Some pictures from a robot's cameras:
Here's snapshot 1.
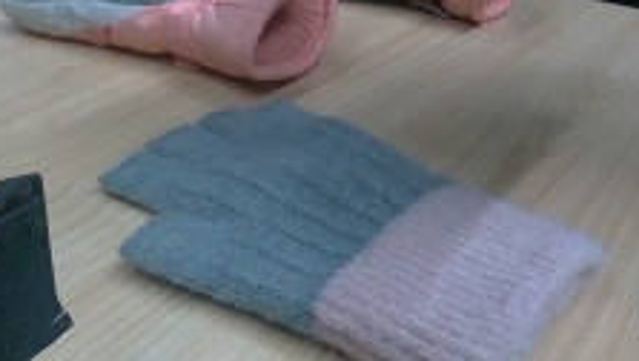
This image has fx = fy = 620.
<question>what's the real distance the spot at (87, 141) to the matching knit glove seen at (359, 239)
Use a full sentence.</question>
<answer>The real-world distance between the spot at (87, 141) and the matching knit glove seen at (359, 239) is approximately 13.2 centimeters.</answer>
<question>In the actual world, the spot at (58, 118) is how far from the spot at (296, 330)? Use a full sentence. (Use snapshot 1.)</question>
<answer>The actual distance between the spot at (58, 118) and the spot at (296, 330) is close to 16.3 centimeters.</answer>
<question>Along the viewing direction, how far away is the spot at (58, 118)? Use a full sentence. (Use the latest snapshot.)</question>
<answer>From the lens, the spot at (58, 118) is about 27.1 centimeters away.</answer>
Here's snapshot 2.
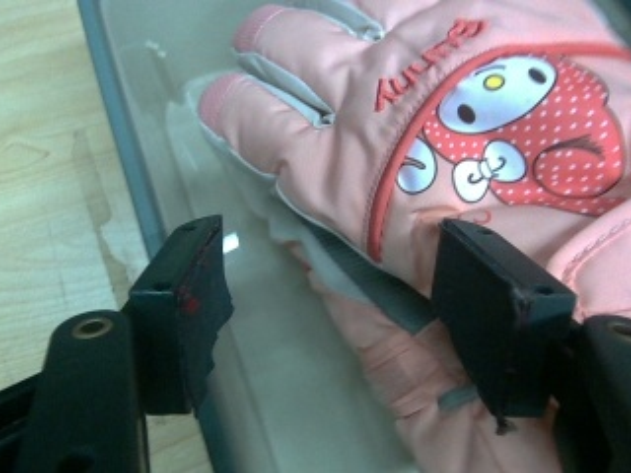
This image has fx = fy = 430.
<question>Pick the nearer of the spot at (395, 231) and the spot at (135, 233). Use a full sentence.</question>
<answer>Depth-wise, of the spot at (395, 231) and the spot at (135, 233), the nearer is the spot at (395, 231).</answer>
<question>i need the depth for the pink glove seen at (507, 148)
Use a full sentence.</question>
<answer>The camera sees the pink glove seen at (507, 148) at a depth of 10.0 centimeters.</answer>
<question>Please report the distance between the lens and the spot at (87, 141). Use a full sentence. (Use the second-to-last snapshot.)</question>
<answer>The distance from the camera to the spot at (87, 141) is 25.6 centimeters.</answer>
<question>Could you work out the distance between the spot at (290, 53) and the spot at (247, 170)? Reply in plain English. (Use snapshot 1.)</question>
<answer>Straight-line distance, the spot at (290, 53) to the spot at (247, 170): 11.3 centimeters.</answer>
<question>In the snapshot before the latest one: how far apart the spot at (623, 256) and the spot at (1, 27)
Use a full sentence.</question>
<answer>The spot at (623, 256) and the spot at (1, 27) are 34.7 centimeters apart.</answer>
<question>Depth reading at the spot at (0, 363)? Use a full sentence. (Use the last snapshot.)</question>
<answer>The estimated depth of the spot at (0, 363) from the camera is 16.5 centimeters.</answer>
